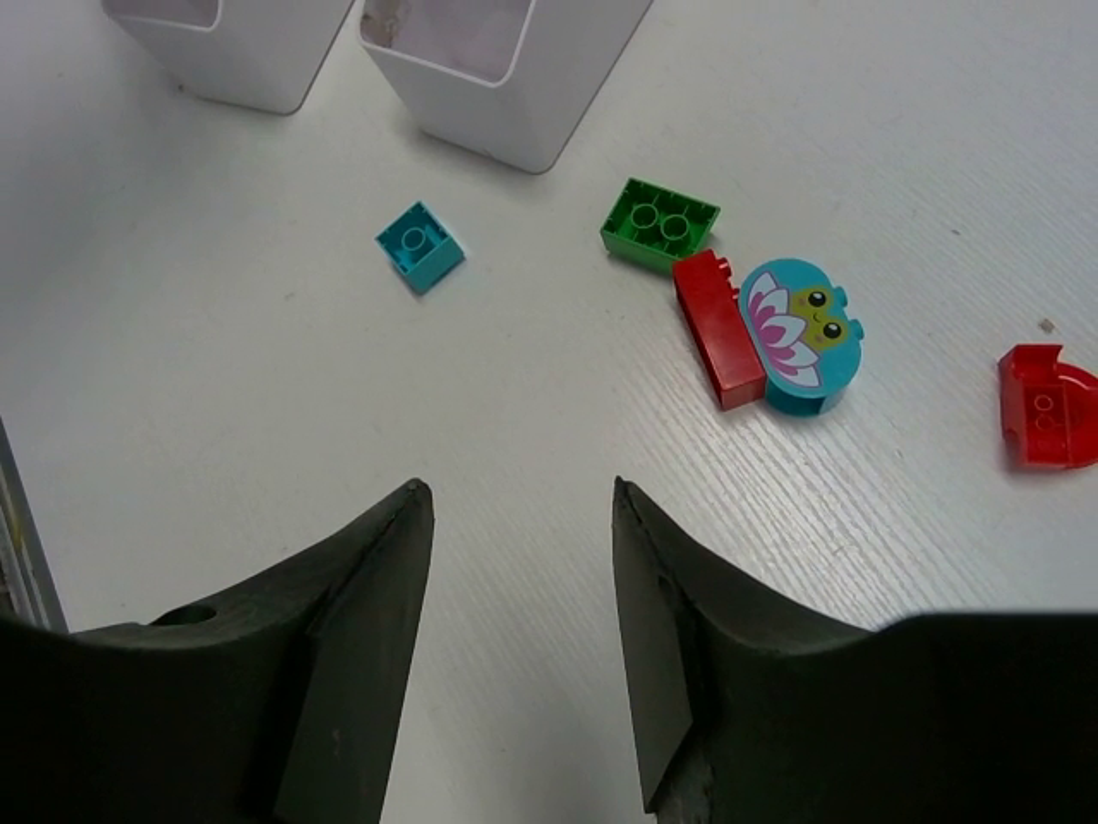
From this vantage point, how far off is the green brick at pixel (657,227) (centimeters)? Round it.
roughly 32 cm
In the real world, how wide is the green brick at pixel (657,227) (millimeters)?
roughly 46 mm
